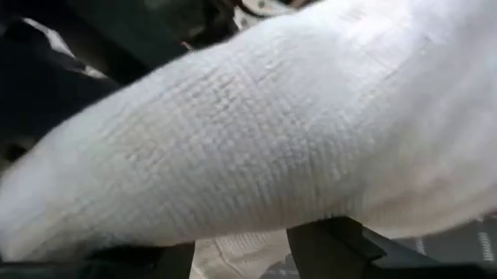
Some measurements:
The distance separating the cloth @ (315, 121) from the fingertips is 5 centimeters.
